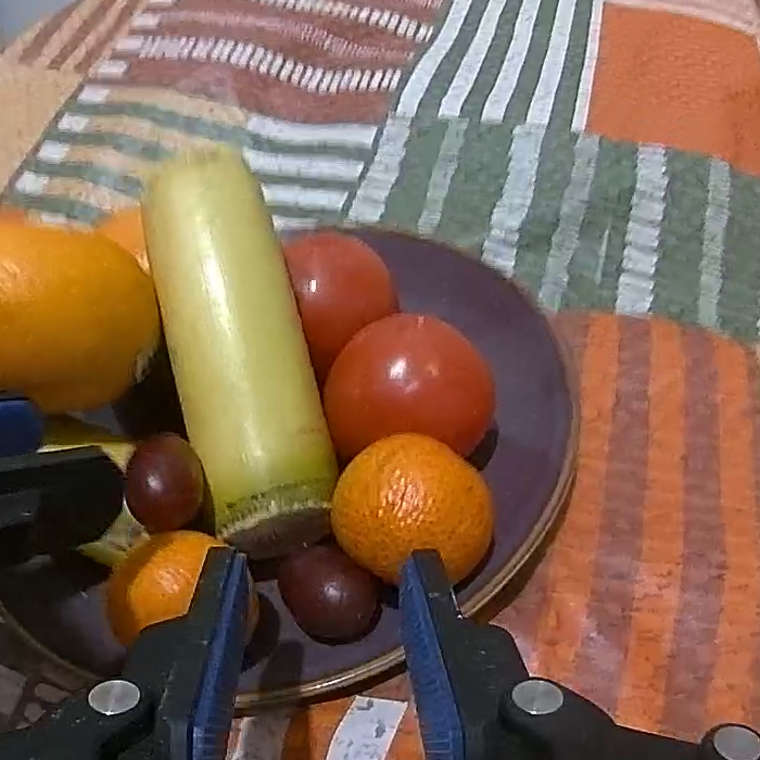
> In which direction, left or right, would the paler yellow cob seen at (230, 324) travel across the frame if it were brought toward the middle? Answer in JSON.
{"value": "right"}
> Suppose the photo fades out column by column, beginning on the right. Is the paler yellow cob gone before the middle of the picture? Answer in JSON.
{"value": "no"}
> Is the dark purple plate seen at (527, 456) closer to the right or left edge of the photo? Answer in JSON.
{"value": "right"}
